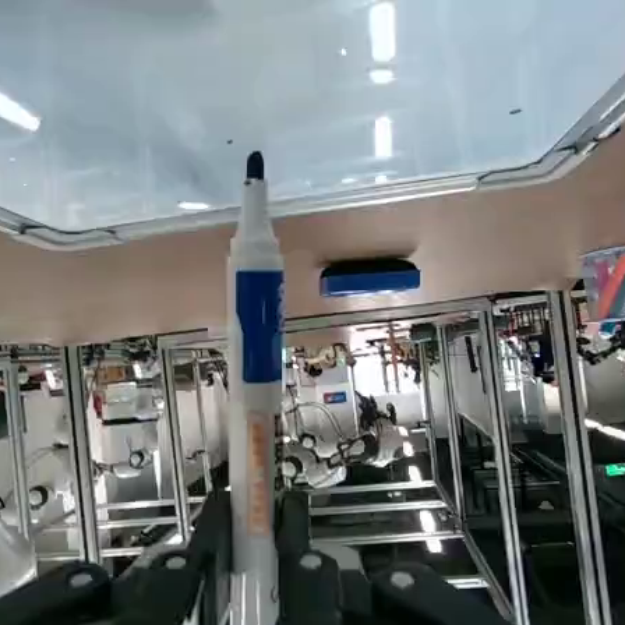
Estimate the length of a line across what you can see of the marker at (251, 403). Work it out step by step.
Real span ≈ 1.3 cm
Opposite edges: (230, 403), (281, 403)
Span in pixels = 281 − 230 = 51 px
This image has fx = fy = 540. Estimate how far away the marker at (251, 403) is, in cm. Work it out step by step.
Depth = focal length × real span ÷ span in pixels = 540 × 1.3 ÷ 51 = 13.8 cm
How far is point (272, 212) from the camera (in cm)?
32.3
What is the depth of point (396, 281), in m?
0.62
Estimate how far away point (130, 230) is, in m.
0.33
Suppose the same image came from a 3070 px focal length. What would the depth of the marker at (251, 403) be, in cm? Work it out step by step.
Depth = focal length × real span ÷ span in pixels = 3070 × 1.3 ÷ 51 = 78.3 cm
